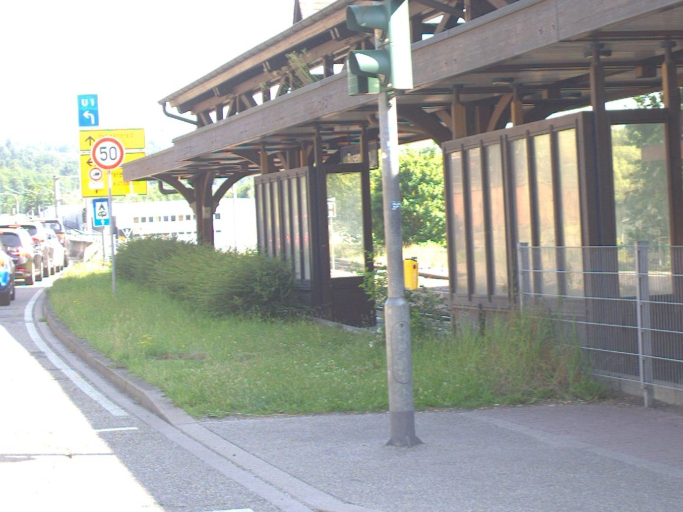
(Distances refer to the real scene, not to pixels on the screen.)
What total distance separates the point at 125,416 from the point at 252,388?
1136 mm

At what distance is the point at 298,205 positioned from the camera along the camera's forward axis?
26.1 metres

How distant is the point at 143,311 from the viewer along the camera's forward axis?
25.3 metres

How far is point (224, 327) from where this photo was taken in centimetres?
2137

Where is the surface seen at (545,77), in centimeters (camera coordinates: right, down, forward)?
(209, -182, 1769)

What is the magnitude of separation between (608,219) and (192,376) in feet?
12.5

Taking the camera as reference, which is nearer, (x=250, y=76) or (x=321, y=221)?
(x=321, y=221)

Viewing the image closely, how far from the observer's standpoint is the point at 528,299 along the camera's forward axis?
15.2 metres

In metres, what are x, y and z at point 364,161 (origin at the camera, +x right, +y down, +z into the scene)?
(0.36, -1.48, 26.99)

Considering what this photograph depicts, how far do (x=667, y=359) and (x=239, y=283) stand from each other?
919 centimetres

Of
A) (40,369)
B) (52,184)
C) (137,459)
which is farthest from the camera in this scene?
(52,184)

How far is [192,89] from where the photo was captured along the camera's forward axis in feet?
126

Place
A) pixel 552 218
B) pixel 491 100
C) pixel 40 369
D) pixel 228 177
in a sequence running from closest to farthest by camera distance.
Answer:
pixel 552 218
pixel 40 369
pixel 491 100
pixel 228 177

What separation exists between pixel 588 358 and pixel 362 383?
1877 mm

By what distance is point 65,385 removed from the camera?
16154 mm

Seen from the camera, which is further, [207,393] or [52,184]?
[52,184]

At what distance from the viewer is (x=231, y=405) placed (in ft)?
43.8

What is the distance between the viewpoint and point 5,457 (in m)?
11.4

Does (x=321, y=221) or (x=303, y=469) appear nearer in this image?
(x=303, y=469)

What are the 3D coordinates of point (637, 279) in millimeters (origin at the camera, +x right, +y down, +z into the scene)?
(2221, 180, 12938)

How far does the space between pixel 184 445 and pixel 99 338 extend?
8.89m

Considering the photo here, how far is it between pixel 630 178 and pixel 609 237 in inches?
21.3

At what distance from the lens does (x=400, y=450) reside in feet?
36.5
